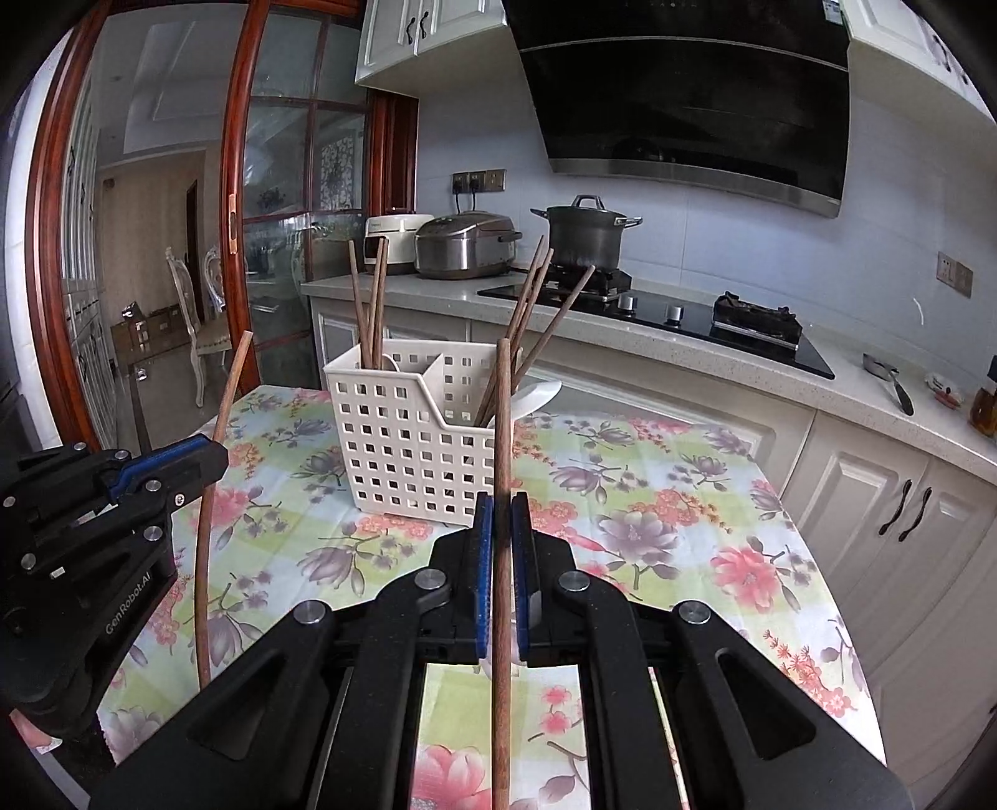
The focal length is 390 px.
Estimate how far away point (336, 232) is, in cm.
143.6
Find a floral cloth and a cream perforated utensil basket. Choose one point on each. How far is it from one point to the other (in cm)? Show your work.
Floral cloth: pixel (666, 510), depth ≈ 36.4 cm
Cream perforated utensil basket: pixel (417, 457), depth ≈ 30.5 cm
Offset in the image plane ≈ 24.8 cm
Depth offset = 36.4 − 30.5 = 5.9 cm
Total distance = √(offset in the image plane² + depth offset²) = √(24.8² + 5.9²) = 25.5 cm
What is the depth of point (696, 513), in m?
0.360
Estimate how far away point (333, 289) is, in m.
1.116
